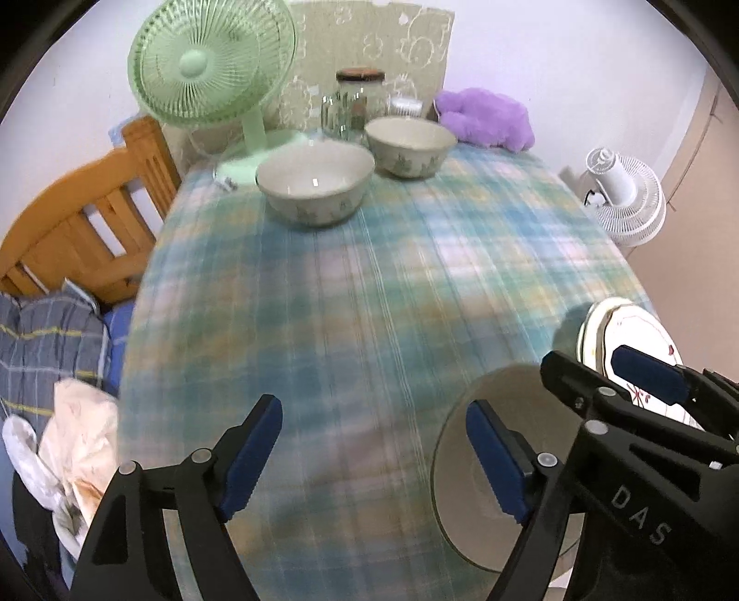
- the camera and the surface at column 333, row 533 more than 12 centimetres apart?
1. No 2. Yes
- 2. Yes
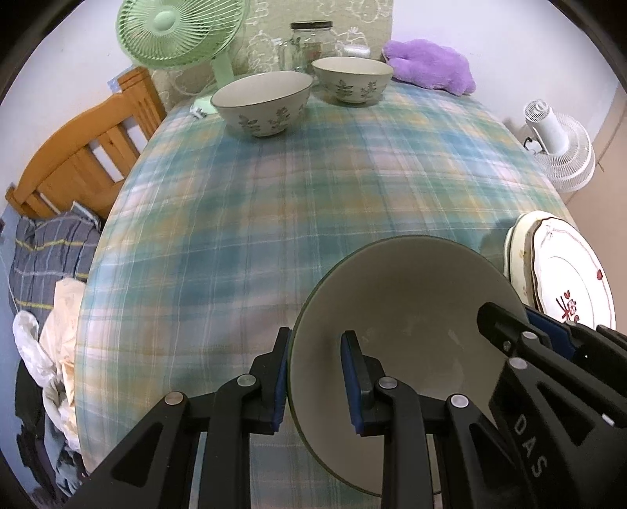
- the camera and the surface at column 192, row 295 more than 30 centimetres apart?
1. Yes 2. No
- 2. No
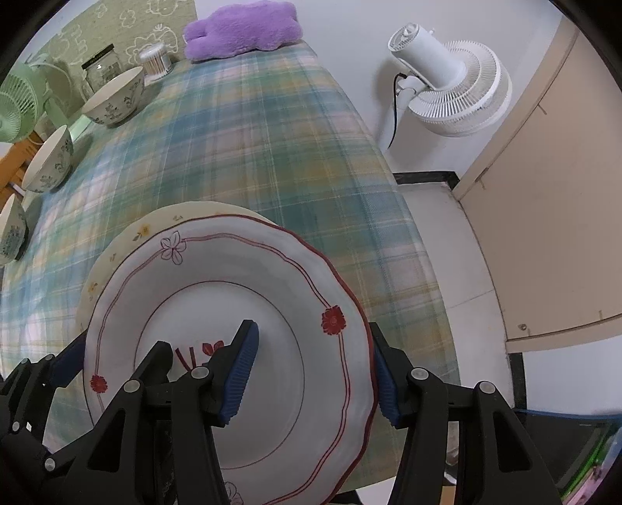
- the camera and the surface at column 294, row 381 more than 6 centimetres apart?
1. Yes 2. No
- 1. Yes
